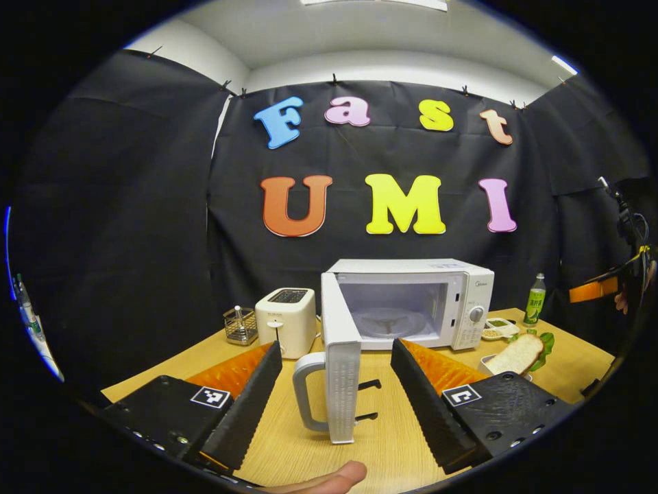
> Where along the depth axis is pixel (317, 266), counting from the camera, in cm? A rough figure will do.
88 centimetres
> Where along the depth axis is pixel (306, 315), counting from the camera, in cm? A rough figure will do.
48 centimetres
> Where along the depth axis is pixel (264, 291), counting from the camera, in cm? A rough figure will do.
90 centimetres
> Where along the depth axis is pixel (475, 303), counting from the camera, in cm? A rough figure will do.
39 centimetres
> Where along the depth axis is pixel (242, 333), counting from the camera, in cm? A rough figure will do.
52 centimetres
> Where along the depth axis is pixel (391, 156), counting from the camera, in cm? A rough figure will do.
84 centimetres
